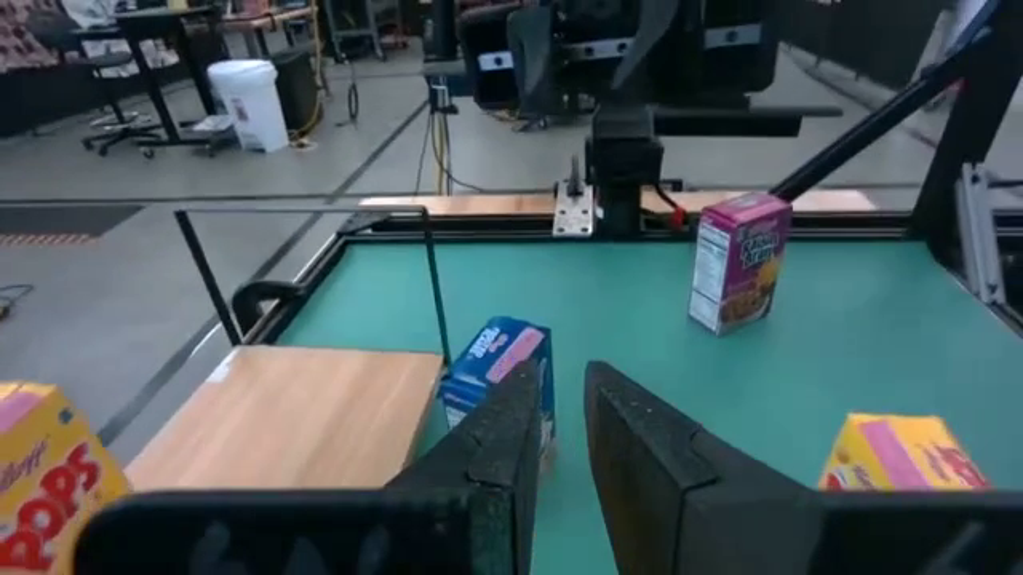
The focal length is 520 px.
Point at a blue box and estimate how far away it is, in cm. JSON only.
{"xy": [509, 342], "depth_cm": 31.6}
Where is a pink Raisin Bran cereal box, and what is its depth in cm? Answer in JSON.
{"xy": [744, 224], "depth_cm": 44.6}
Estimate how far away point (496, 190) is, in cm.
296.2
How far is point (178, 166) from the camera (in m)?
3.68
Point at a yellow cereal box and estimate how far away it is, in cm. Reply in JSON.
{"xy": [61, 478], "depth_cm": 25.2}
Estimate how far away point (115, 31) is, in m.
3.75
